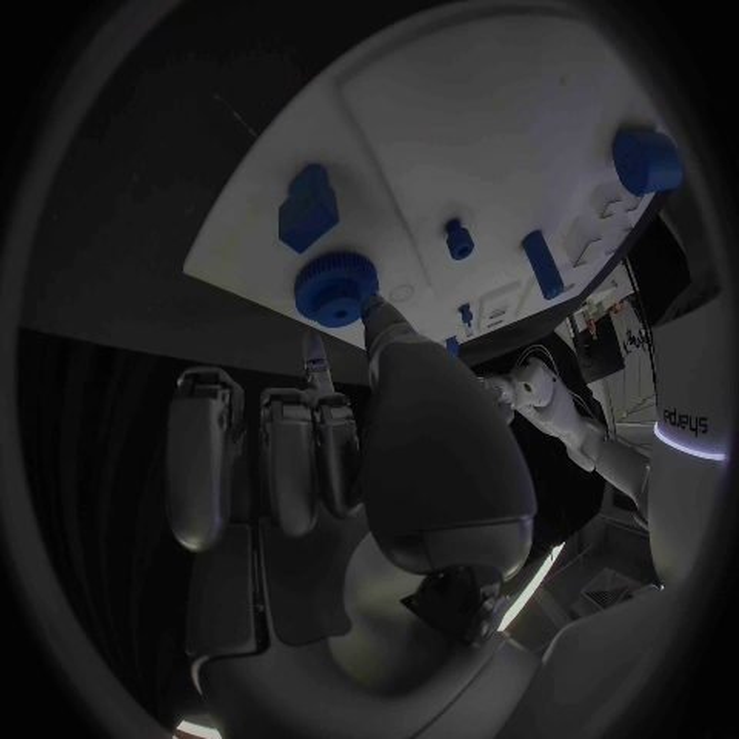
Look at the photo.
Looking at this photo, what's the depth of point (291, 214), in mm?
around 67 millimeters

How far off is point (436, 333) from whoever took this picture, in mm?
around 284 millimeters

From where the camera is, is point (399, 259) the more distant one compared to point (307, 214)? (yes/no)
yes

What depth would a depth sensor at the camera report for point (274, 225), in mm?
around 90 millimeters

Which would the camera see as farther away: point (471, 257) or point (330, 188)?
point (471, 257)

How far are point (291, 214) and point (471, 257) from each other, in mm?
around 119 millimeters

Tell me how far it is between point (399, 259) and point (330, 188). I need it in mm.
around 76 millimeters

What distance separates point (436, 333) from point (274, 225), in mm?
around 245 millimeters

